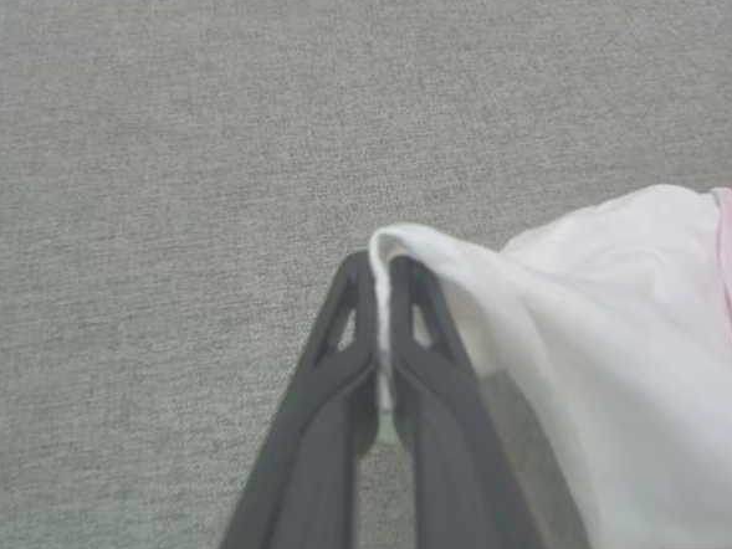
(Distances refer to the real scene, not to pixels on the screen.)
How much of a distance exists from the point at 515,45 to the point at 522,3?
1.25 inches

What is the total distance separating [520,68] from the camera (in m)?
0.233

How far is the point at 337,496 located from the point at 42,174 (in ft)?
0.641

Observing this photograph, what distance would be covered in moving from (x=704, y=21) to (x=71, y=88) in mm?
266

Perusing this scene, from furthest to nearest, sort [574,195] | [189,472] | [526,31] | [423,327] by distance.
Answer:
[526,31]
[574,195]
[189,472]
[423,327]

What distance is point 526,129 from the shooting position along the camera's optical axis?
0.216 meters

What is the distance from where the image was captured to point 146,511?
16.0cm

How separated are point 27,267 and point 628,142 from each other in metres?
0.206

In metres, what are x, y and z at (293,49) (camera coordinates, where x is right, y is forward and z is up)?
(-0.029, 0.247, 0.093)

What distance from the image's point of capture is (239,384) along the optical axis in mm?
175

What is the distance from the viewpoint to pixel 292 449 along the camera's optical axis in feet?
0.229

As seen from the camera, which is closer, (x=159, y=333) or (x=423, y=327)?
(x=423, y=327)

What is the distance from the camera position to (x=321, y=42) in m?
0.249

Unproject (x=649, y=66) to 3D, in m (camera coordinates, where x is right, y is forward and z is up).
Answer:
(0.115, 0.231, 0.085)

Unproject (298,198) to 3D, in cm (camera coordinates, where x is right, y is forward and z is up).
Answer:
(-2.2, 20.5, 2.6)

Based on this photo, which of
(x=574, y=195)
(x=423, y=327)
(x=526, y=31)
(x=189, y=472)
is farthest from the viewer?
(x=526, y=31)

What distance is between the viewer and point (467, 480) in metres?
0.066

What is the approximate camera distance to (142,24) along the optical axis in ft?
0.862

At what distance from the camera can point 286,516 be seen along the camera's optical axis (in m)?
0.064

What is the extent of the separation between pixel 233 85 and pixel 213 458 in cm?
14.2

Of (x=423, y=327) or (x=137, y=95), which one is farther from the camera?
(x=137, y=95)

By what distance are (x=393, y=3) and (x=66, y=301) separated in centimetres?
18.0

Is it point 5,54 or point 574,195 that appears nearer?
point 574,195
